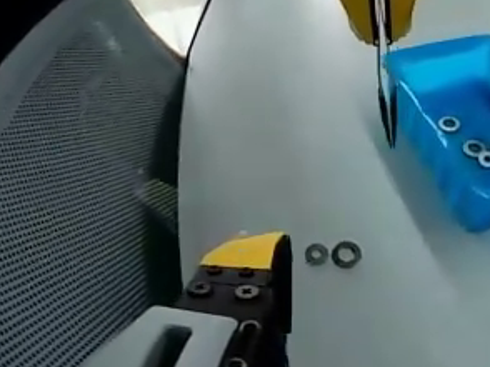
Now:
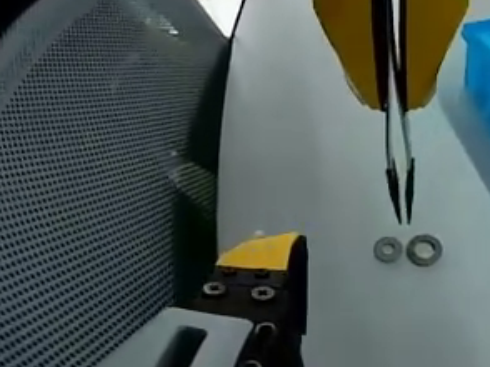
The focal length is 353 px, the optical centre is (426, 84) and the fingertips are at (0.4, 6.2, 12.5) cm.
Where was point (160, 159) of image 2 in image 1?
[130, 177]
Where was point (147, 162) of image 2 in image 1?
[119, 180]
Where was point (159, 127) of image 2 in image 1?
[128, 147]
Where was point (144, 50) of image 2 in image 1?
[114, 77]
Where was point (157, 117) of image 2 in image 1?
[127, 138]
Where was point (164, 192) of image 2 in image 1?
[132, 206]
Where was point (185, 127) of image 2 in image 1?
[149, 148]
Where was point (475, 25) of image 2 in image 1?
[395, 53]
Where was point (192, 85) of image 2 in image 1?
[154, 110]
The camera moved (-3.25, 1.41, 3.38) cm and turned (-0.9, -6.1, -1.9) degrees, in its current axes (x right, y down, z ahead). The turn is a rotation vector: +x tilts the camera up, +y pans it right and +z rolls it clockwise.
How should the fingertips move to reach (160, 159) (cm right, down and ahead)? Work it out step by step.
In image 1: (130, 177)
Lens distortion: too large to triangulate
Estimated depth ≈ 19.3 cm
Right of the camera ≈ -18.7 cm
Down from the camera ≈ 5.3 cm
From the fingertips = (right, down, depth) − fingertips = (-18.7, 5.3, 19.3) − (0.4, 6.2, 12.5) = (-19.1, -0.9, 6.8) cm
Is that point where the fingertips would close? no
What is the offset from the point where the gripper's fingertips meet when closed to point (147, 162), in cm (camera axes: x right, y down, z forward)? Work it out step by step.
In image 1: (119, 180)
Lens distortion: too large to triangulate
Estimated depth ≈ 17.9 cm
Right of the camera ≈ -18.9 cm
Down from the camera ≈ 5.3 cm
From the fingertips = (right, down, depth) − fingertips = (-18.9, 5.3, 17.9) − (0.4, 6.2, 12.5) = (-19.3, -0.9, 5.4) cm
Is that point where the fingertips would close? no
